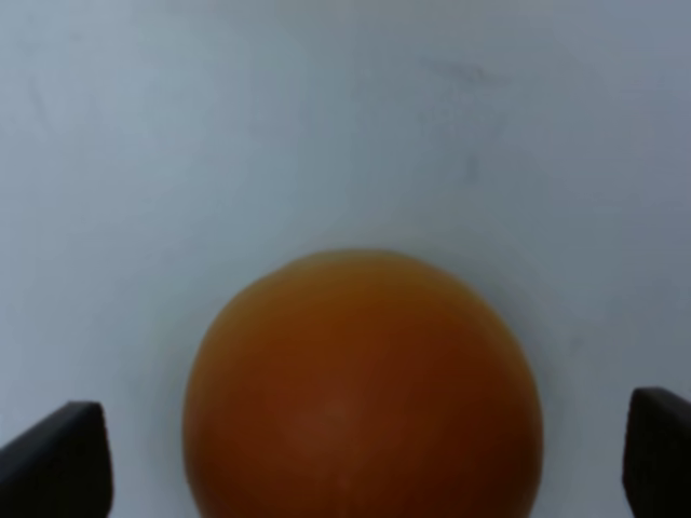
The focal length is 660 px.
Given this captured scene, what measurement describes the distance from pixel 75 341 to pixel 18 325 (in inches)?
0.50

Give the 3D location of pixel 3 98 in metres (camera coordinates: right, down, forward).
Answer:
(-0.072, -0.034, 0.138)

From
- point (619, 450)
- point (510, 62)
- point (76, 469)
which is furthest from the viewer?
point (619, 450)

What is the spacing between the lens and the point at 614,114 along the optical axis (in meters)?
0.142

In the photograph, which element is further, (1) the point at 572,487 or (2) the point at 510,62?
(1) the point at 572,487

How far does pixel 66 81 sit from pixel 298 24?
0.162 ft

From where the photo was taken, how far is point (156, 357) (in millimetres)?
150

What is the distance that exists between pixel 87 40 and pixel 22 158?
1.12 inches

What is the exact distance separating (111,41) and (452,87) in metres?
0.071

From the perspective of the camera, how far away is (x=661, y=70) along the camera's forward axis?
141 mm

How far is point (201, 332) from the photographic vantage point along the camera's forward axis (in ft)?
0.492

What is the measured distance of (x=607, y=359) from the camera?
0.154 metres

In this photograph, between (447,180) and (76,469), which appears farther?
(447,180)

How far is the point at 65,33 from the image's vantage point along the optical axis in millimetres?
136

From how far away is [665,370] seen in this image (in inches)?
6.13

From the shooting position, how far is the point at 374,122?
141 millimetres

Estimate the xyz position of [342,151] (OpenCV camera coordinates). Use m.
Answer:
(-0.001, -0.024, 0.142)
